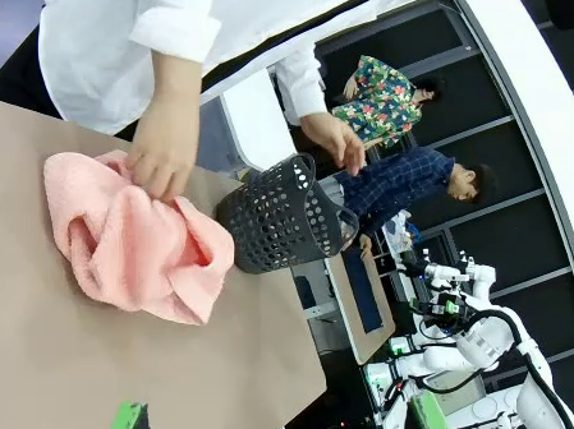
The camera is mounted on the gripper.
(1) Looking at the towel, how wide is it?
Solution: Looks like 15.1 centimeters.
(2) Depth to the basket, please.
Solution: I'd say 90.5 centimeters.
